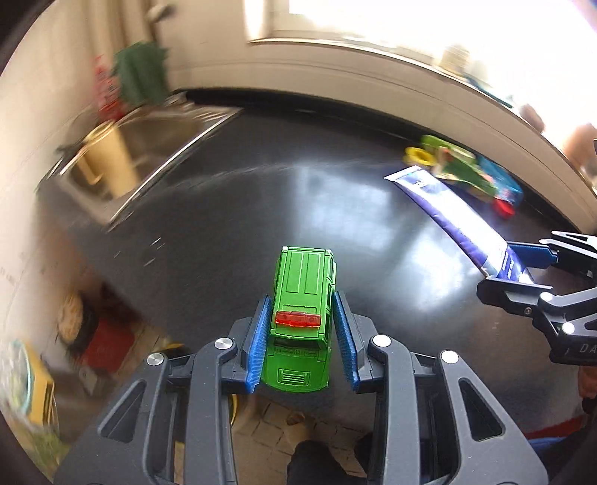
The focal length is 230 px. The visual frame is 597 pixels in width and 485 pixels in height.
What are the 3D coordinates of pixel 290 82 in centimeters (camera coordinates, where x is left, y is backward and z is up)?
(1.9, -43.8, 36.9)

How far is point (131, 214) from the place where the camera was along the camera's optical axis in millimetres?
284

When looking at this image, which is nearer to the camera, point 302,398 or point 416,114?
point 302,398

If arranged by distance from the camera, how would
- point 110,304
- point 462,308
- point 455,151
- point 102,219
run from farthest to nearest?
point 110,304 > point 455,151 > point 102,219 > point 462,308

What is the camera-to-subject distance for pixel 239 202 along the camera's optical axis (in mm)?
297

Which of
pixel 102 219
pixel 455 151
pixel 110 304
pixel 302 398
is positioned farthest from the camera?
pixel 110 304

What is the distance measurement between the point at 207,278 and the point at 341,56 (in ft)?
1.542

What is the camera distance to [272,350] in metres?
0.105

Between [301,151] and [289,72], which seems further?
[289,72]

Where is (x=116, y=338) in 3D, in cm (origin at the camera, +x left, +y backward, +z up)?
(80.2, -70.4, -42.3)

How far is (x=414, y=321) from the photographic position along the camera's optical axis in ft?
0.691

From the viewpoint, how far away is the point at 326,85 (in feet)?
1.360

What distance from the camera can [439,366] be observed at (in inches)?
2.36

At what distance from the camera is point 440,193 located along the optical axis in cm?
13.1

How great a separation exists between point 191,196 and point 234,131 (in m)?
0.190

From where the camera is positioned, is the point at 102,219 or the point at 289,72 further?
the point at 289,72

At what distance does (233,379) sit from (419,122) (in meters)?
0.526

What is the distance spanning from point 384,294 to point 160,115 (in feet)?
2.258

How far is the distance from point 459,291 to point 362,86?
42.2 centimetres

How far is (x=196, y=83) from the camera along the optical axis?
20.02 inches

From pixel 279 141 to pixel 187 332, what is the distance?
341 millimetres

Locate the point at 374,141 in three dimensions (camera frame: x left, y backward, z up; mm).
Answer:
(-148, -404, 197)

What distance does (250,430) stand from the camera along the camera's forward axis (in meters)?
0.653
